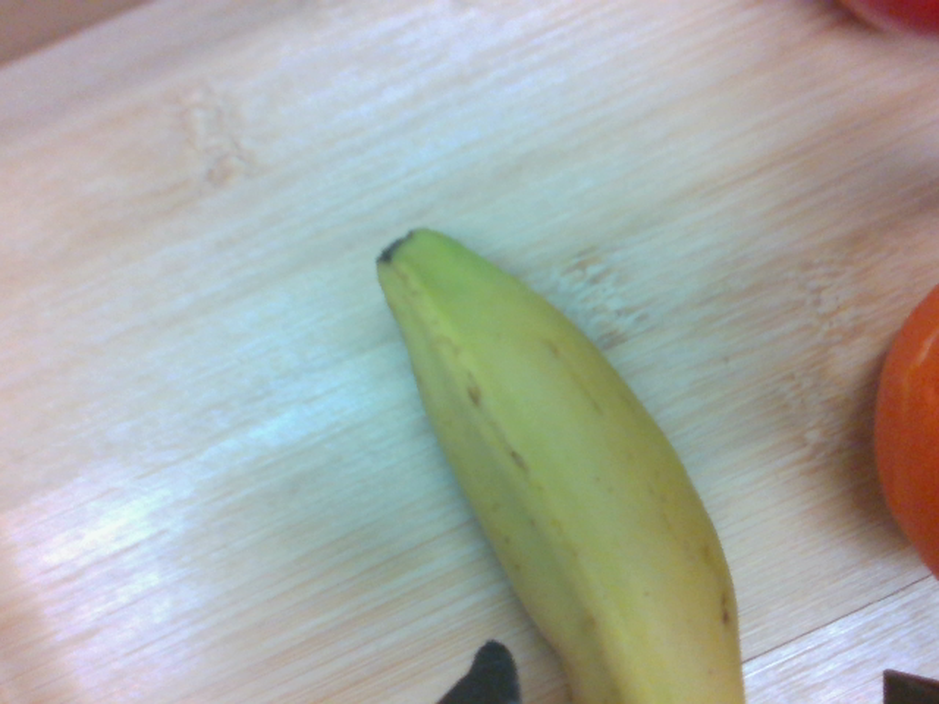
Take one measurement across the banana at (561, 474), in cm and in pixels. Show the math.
Actual size ≈ 3.3 cm
Endpoints: (477, 518), (656, 426)
Size in pixels = √((656 - 477)² + (518 - 426)²) = 201 px
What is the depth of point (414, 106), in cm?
17.0
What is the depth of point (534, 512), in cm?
13.3
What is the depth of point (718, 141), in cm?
17.5
